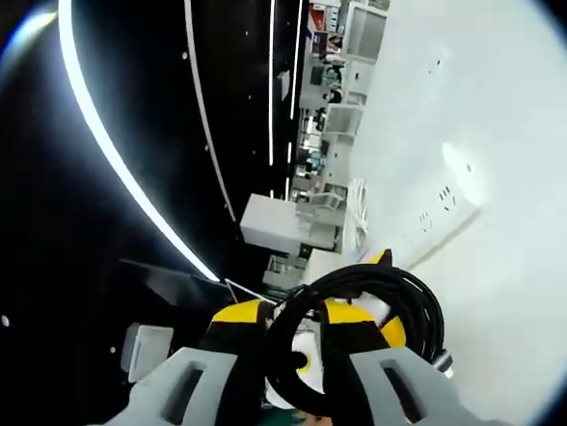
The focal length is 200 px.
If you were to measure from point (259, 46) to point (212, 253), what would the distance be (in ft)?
15.08

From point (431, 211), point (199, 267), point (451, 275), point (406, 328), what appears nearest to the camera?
point (406, 328)

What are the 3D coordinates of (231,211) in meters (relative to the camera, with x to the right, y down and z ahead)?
(-1.190, -0.046, 4.600)

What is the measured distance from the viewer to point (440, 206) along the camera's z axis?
0.19 meters

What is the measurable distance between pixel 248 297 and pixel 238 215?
4.30 meters

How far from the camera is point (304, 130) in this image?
5.08m

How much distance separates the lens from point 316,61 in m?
3.96

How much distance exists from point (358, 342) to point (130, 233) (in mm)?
2723

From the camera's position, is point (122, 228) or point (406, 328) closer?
point (406, 328)

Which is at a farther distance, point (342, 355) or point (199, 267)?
point (199, 267)

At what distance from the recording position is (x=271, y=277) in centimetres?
597.3

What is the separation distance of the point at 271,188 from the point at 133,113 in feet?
15.00

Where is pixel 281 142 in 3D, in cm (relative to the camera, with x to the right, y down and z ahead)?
(-7.6, -195.7, 543.0)

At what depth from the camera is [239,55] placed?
2789 millimetres

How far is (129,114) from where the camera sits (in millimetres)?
1489

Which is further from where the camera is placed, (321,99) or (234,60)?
(321,99)

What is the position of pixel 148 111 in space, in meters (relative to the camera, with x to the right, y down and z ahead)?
(-1.537, -1.149, 1.728)

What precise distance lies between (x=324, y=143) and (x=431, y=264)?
13.831ft

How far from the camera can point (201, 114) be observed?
259.0 cm

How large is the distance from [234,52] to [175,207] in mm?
2783

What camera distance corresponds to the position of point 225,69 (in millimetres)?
2652

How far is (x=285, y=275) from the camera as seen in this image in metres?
5.91

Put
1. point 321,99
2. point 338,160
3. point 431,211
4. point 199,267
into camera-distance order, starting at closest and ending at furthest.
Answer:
point 431,211 < point 338,160 < point 199,267 < point 321,99
